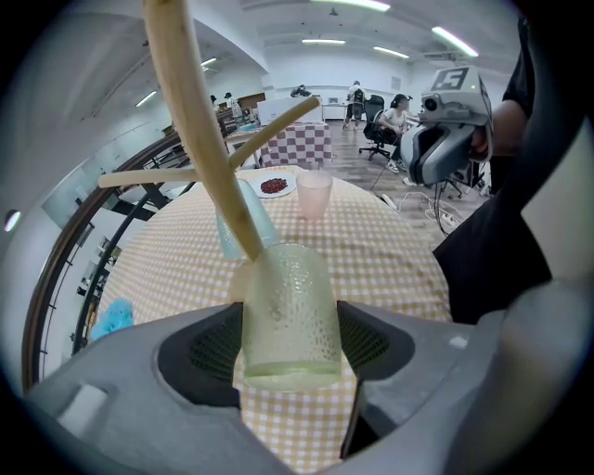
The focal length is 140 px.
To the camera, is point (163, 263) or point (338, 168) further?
point (338, 168)

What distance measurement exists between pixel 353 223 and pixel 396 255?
0.123 meters

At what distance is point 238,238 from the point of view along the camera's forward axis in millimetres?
111

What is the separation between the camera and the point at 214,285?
253mm

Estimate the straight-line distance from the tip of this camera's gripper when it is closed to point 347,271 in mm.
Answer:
170

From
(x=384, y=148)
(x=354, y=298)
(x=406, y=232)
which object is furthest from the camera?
(x=384, y=148)

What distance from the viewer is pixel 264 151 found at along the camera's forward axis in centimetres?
122.5

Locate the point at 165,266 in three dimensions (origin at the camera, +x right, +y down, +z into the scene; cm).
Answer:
(-32.8, 8.1, 28.5)

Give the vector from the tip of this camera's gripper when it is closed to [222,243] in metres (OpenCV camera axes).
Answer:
(-0.095, -0.043, 0.053)

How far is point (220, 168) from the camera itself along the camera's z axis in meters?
0.069

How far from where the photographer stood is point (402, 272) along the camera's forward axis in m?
0.231

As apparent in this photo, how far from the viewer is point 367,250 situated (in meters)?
0.272

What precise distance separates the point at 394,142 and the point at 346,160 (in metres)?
0.885

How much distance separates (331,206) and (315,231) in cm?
10.0

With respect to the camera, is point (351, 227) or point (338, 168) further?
point (338, 168)

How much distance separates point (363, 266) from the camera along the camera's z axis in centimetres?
25.1

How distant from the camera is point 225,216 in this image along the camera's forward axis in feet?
0.301

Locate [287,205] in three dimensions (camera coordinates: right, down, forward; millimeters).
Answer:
(-15, -83, 380)

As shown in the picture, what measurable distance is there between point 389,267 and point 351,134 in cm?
440.9

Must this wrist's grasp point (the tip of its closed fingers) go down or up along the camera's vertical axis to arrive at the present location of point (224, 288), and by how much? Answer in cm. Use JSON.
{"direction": "down", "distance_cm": 5.1}

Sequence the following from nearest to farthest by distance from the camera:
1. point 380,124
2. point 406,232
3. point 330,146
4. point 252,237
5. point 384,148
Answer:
point 252,237, point 406,232, point 330,146, point 380,124, point 384,148

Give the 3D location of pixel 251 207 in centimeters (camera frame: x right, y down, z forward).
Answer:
(-5.5, -3.8, 18.0)

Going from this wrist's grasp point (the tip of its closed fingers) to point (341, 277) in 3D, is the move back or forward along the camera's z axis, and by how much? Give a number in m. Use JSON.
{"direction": "forward", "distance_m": 0.134}

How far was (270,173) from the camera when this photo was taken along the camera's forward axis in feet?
1.631

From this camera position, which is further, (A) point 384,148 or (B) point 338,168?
(A) point 384,148

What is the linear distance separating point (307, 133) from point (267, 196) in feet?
3.629

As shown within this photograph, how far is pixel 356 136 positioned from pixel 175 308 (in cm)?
453.9
